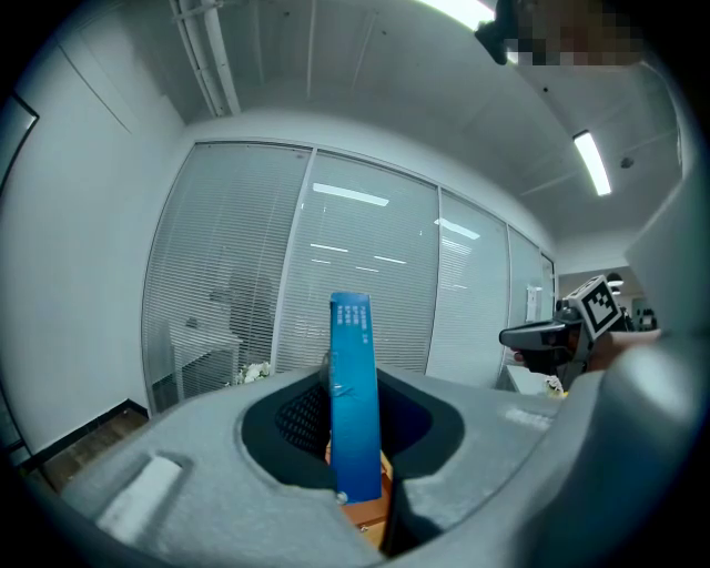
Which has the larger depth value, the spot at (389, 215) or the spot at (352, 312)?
The spot at (389, 215).
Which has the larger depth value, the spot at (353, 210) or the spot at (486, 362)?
The spot at (486, 362).
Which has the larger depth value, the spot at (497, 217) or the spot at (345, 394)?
The spot at (497, 217).
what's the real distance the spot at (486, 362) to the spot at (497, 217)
159.8 centimeters.
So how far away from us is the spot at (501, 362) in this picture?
140.2 centimeters.
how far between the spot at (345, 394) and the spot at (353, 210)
118.8 centimeters.
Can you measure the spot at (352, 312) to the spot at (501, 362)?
229.1 centimeters.
